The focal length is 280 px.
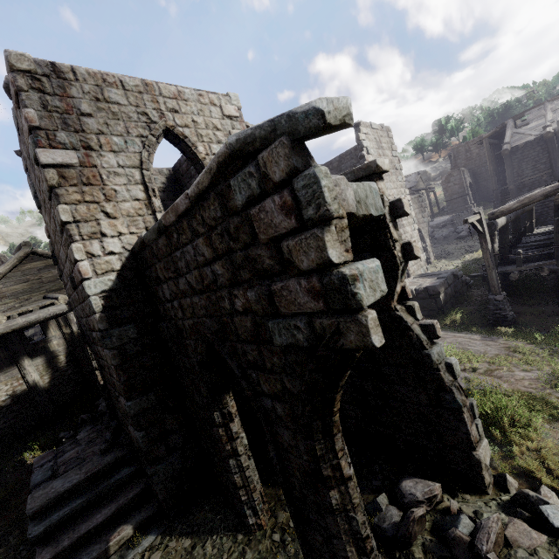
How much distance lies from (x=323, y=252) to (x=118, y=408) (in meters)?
8.51

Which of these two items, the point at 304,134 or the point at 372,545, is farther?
the point at 372,545

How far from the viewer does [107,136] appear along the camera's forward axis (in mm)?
6875

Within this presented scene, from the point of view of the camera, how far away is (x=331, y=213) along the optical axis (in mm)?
2373

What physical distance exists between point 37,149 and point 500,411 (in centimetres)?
1195

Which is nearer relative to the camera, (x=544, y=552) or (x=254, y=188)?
(x=254, y=188)

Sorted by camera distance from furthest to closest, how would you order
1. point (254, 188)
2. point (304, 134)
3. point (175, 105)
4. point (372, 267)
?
point (175, 105) > point (254, 188) > point (372, 267) > point (304, 134)

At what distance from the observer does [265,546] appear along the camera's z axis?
18.0 feet

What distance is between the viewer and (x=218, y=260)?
3.95 m

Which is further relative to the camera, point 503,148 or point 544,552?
point 503,148

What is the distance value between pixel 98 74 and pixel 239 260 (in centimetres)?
712

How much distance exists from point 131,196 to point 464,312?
579 inches

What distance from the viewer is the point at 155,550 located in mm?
6062

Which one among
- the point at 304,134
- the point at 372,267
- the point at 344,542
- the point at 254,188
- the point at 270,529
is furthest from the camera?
the point at 270,529

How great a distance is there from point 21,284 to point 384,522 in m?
17.9

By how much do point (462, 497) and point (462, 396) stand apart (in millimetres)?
1935

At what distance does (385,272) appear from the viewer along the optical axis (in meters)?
5.63

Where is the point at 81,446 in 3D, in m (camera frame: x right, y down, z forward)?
(-6.45, 5.46, 9.12)

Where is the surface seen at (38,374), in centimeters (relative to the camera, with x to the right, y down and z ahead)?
(-1189, 468, 1381)

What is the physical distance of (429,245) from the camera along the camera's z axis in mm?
22859

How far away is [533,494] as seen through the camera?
4.64 metres

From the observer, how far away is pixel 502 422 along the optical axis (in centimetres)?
677

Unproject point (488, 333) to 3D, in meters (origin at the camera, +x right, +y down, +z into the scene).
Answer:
(8.33, 2.14, 11.12)
